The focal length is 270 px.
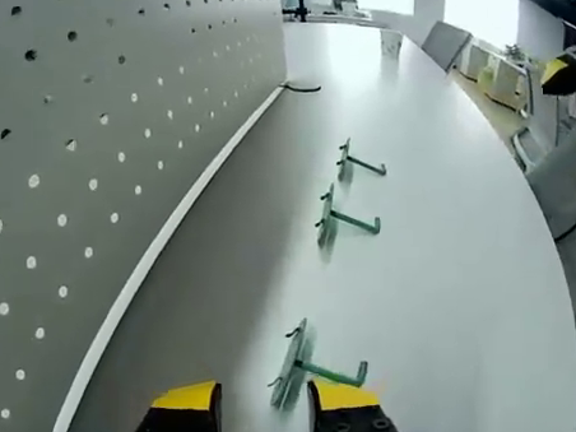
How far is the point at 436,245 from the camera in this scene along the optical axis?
171 mm

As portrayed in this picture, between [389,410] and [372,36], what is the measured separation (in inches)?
51.99

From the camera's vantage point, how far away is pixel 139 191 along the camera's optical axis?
148 millimetres

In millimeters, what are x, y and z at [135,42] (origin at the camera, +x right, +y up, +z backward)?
(-82, 105, -114)

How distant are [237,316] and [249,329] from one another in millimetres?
10

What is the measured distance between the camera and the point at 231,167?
0.24 metres

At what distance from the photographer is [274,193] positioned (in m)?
0.21

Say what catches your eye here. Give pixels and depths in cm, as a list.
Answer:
- bench (449,263): 16.0 cm

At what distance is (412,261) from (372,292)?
3.8 centimetres

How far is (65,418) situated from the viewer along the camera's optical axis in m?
0.08

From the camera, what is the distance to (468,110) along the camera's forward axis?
14.84 inches

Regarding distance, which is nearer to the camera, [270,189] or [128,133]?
[128,133]

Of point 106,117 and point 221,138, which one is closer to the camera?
point 106,117

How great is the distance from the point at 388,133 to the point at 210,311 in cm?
25.9

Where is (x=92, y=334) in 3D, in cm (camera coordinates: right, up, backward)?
(-11.3, -6.5, -11.5)

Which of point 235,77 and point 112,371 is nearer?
point 112,371

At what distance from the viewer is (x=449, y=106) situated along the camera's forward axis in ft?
1.23

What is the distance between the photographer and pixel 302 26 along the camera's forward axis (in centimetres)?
120.9
